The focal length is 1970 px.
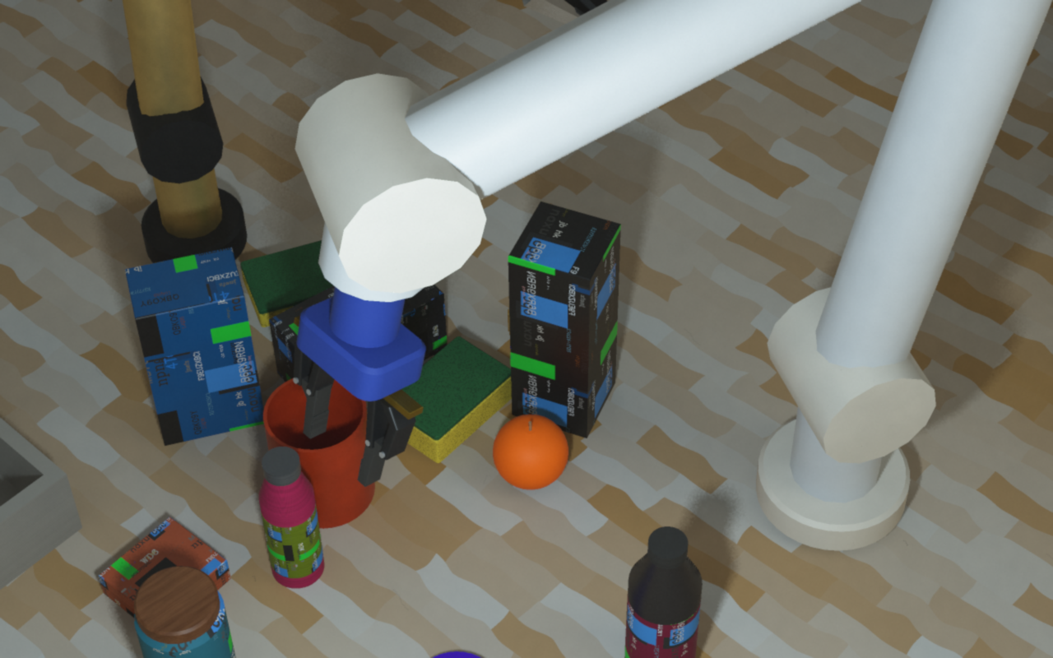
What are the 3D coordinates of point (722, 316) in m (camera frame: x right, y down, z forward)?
(0.185, -0.012, 1.858)

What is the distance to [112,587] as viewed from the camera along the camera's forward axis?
5.339 ft

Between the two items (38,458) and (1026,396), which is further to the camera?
(1026,396)

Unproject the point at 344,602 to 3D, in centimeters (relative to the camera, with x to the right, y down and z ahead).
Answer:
(-15.2, 22.8, 164.5)

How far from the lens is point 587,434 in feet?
5.767

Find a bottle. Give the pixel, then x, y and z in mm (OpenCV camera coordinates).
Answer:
(663,600), at (104, 205, 1491)

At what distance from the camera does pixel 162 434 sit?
1.747 metres

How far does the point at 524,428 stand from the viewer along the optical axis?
5.549 ft

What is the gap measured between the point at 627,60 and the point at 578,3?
615mm

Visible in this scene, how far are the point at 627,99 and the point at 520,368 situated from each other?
1.659 ft

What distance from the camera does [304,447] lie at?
1.738 m

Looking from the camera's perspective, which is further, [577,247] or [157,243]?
[157,243]

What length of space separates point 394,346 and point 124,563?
408 millimetres

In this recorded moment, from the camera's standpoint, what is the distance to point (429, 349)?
1818mm

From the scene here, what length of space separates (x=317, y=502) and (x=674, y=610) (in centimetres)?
34.4

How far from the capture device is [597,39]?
4.103ft

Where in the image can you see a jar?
[182, 616]

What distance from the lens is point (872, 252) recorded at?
4.831 ft

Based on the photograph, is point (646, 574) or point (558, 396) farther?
point (558, 396)
